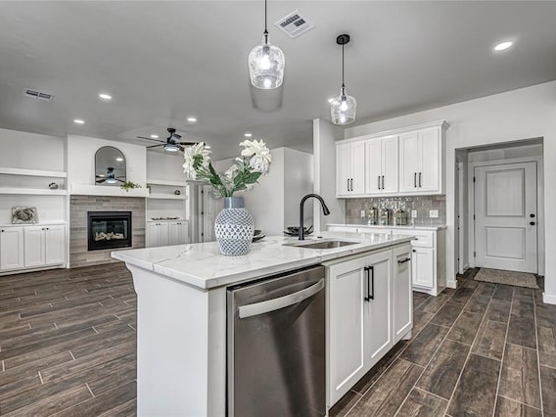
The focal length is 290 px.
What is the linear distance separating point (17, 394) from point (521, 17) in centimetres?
457

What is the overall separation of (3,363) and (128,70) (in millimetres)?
2950

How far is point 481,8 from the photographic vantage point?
226 centimetres

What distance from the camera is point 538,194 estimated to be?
494 cm

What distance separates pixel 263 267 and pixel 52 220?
262 inches

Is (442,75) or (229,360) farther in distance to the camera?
(442,75)

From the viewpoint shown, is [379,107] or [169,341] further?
[379,107]

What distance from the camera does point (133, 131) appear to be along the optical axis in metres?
5.75

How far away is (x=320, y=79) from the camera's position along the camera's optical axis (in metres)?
3.46

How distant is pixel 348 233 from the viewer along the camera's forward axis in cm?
269

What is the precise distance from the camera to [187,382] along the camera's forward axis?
3.63ft

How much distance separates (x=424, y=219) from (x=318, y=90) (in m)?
2.65

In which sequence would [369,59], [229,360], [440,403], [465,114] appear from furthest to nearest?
[465,114]
[369,59]
[440,403]
[229,360]

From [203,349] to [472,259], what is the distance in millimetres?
6105

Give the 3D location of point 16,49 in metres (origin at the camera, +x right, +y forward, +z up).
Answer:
(-2.50, 2.74, 1.52)

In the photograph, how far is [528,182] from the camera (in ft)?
16.5

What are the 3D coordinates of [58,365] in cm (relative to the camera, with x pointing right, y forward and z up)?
(-164, 213, -117)

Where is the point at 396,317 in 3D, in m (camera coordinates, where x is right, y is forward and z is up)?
(0.93, 2.25, -0.85)

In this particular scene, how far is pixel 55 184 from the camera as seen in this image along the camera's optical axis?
232 inches

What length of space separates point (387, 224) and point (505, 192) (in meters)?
2.40

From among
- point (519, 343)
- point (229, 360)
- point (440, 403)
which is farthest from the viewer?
point (519, 343)

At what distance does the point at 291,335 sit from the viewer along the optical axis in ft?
4.25

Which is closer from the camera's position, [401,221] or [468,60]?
[468,60]
